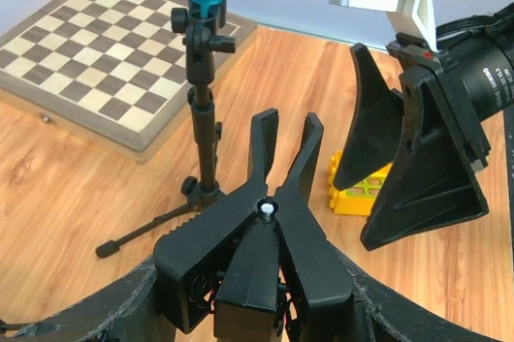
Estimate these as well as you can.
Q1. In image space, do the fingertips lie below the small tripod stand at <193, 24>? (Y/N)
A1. Y.

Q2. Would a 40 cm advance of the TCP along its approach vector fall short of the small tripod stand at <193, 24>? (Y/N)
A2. N.

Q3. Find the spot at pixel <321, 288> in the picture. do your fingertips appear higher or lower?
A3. Higher.

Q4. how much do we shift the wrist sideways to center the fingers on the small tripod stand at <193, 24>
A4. Left 4.1 cm.

